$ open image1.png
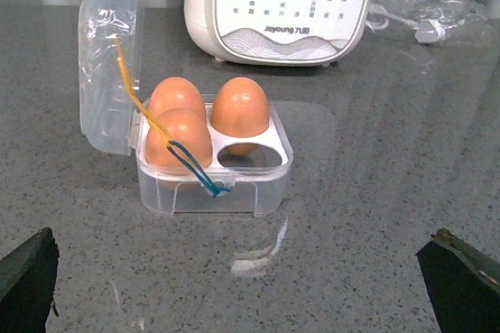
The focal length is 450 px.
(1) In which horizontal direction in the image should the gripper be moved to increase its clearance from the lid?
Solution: right
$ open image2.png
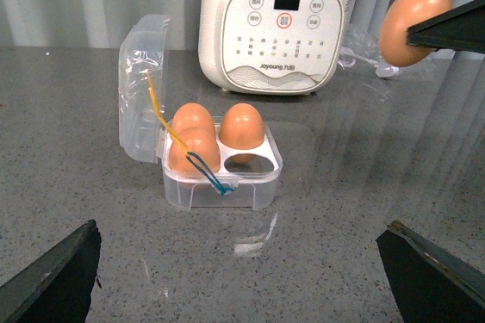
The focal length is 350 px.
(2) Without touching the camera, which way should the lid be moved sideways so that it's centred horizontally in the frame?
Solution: right
